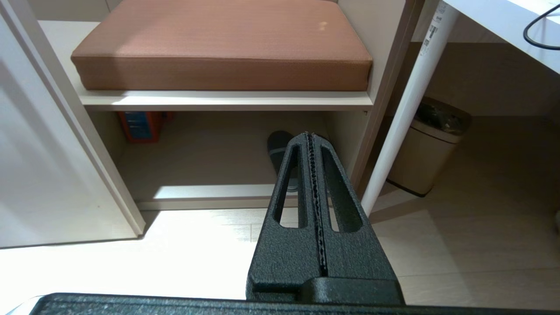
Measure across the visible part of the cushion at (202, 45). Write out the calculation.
Physical size: about 66.8 cm
Endpoints: (78, 45), (363, 45)
Apparent size = 363 - 78 = 285 px
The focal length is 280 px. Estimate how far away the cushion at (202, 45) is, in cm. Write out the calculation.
Distance from the camera = focal length * physical size / apparent size = 280 * 66.8 / 285 = 65.6 cm
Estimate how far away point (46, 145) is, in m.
0.584
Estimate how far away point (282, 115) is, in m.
1.183
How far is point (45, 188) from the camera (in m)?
0.671
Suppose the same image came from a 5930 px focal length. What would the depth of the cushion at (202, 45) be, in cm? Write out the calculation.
Distance from the camera = focal length * physical size / apparent size = 5930 * 66.8 / 285 = 1389.9 cm
